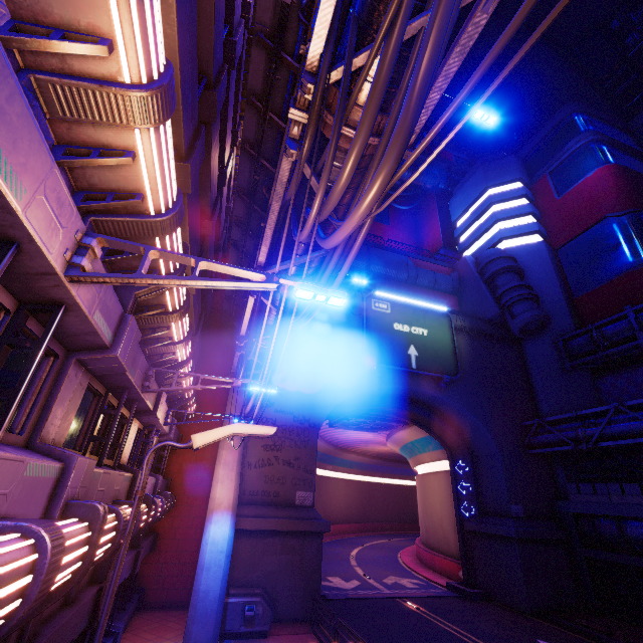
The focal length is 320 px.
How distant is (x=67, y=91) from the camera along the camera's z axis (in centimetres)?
310

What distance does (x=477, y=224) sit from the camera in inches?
1455

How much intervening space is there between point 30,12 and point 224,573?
1504 cm

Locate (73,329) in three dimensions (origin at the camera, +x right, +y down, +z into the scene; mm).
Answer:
(-3373, 103, 4379)

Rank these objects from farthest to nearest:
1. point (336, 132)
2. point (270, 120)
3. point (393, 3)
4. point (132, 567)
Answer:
1. point (132, 567)
2. point (270, 120)
3. point (336, 132)
4. point (393, 3)

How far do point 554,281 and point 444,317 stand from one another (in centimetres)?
1169

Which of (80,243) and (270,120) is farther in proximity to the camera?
(270,120)

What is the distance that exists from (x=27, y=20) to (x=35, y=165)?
1.19 metres

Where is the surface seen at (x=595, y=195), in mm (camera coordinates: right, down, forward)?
(23325, -10742, 27391)

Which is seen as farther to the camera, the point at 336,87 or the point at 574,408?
the point at 574,408

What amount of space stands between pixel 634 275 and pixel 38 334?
108 feet

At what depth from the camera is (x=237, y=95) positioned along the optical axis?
1448 centimetres

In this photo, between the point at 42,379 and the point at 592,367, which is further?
the point at 592,367

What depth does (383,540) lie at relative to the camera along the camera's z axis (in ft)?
151

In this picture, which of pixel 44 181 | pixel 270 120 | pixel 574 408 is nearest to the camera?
pixel 44 181

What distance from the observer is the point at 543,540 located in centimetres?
2006

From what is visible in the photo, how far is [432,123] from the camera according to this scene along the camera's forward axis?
51.1 meters

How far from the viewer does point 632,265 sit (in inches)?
942

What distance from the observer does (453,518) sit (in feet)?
85.4

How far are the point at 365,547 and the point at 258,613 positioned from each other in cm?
3089

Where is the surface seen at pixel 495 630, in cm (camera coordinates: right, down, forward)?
(844, 1496, 1557)

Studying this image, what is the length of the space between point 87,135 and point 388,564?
36.7m

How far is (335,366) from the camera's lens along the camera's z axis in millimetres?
21281
